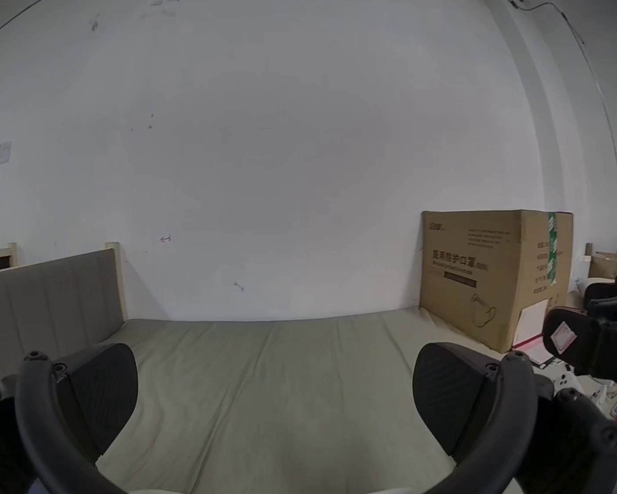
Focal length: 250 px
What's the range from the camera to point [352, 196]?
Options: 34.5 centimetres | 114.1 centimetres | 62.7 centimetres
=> 114.1 centimetres
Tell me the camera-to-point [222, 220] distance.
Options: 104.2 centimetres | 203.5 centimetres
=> 104.2 centimetres
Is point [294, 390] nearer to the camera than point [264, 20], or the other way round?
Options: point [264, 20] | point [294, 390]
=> point [294, 390]
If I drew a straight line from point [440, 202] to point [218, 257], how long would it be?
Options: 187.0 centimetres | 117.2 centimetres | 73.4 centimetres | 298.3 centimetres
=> 117.2 centimetres
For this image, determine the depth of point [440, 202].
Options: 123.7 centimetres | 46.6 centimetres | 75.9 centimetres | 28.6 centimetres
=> 123.7 centimetres
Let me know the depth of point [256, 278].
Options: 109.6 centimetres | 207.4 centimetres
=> 109.6 centimetres
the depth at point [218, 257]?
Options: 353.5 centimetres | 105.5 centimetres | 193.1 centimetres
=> 105.5 centimetres
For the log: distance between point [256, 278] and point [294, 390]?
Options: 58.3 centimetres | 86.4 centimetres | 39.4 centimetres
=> 58.3 centimetres
